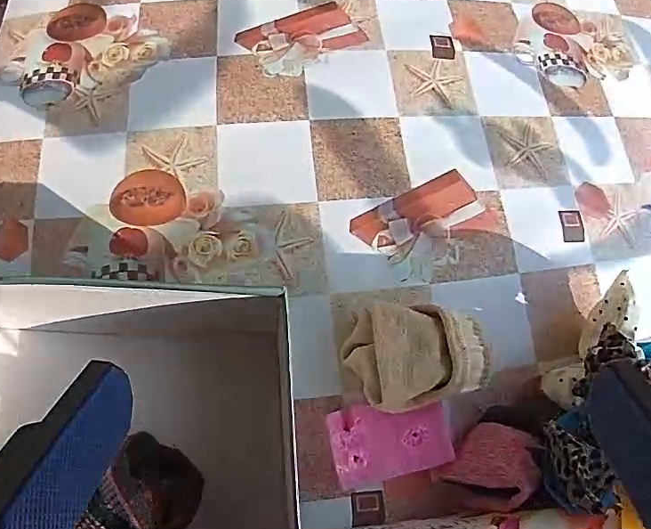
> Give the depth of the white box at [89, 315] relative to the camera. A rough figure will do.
290 mm
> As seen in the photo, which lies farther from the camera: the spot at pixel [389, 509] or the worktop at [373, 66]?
The worktop at [373, 66]
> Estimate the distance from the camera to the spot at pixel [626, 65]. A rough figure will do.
439 mm
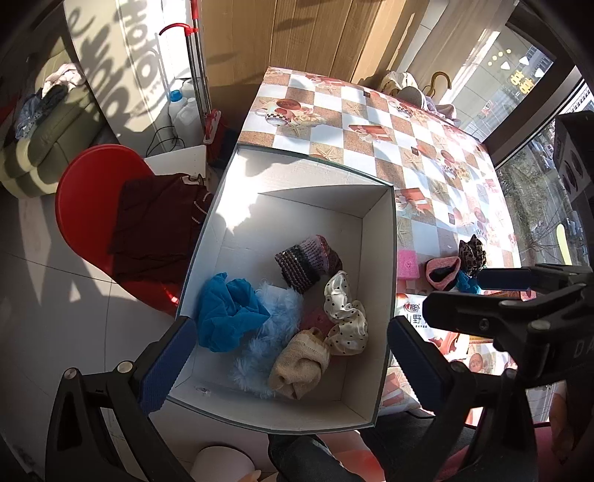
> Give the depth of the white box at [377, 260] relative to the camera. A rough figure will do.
275 mm
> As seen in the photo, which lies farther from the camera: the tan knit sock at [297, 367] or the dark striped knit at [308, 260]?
The dark striped knit
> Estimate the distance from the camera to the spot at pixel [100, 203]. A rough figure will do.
431 mm
